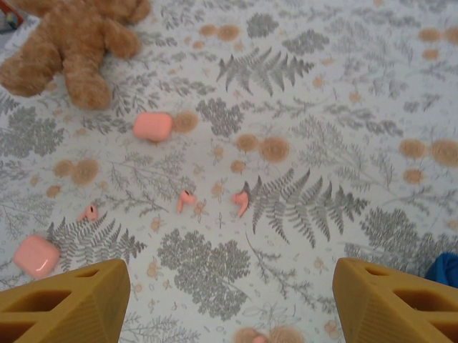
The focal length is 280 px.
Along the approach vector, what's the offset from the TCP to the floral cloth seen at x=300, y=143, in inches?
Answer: 11.8
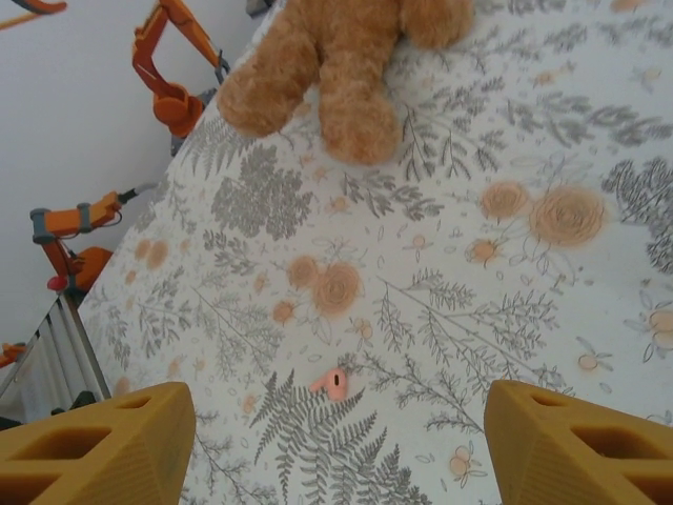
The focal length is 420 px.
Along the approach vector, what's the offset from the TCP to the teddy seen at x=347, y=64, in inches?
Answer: 11.8
